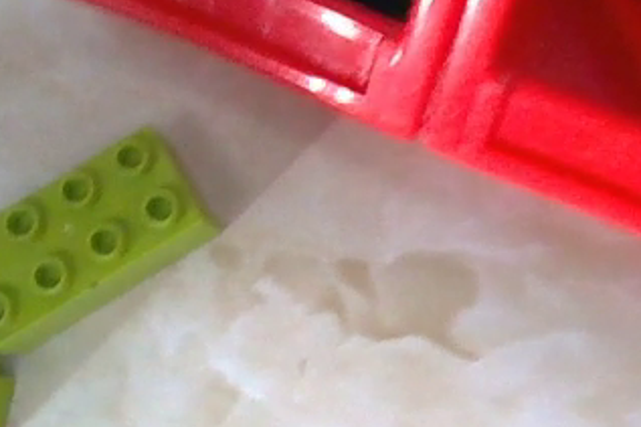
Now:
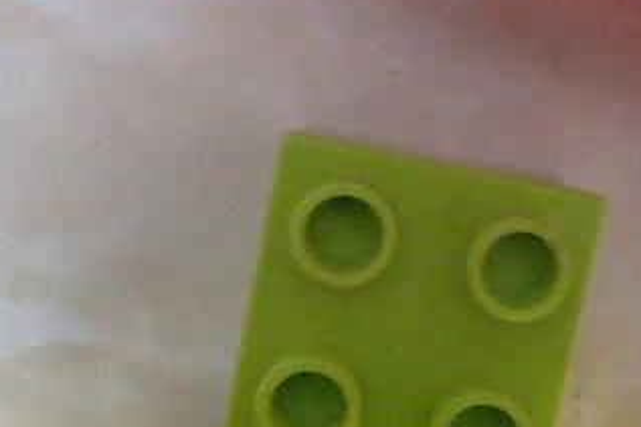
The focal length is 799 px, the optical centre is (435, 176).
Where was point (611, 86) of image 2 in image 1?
[279, 125]
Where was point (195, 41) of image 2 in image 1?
[119, 100]
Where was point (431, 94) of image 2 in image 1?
[207, 124]
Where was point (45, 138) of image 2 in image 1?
[55, 132]
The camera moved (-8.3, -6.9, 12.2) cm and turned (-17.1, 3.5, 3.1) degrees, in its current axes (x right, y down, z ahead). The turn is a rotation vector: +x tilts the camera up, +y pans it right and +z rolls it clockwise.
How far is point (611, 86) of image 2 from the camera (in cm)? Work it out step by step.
In image 1: (279, 125)
Lens distortion: small
With the camera's turn undone = (279, 125) rotated by (17.1, -3.5, -3.1) degrees = (206, -118)
Shift in x = 206 - 611 = -405 px
Pixels from centre = 206 - 435 = -229 px
Depth = (focal length · move right - pixels from centre · move ahead) / shift = (799 · (-8.3) - (-229) · 12.2) / (-405) = (-6631.7 - (-2793.8)) / (-405) = -3837.9 / (-405) = 9.5 cm
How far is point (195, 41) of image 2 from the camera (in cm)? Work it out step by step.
In image 1: (119, 100)
Lens distortion: small
With the camera's turn undone = (119, 100) rotated by (17.1, -3.5, -3.1) degrees = (23, -140)
Shift in y = -140 - 41 = -181 px
Pixels from centre = -140 - 176 = -316 px
Depth = (focal length · move down - pixels from centre · move ahead) / shift = (799 · (-6.9) - (-316) · 12.2) / (-181) = (-5513.1 - (-3855.2)) / (-181) = -1657.9 / (-181) = 9.2 cm
